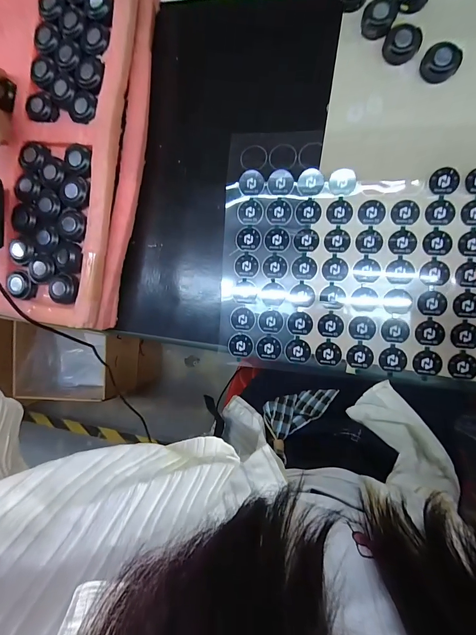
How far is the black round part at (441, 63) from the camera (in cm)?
27.1
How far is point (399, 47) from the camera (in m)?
0.270
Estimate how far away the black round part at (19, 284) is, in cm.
31.2
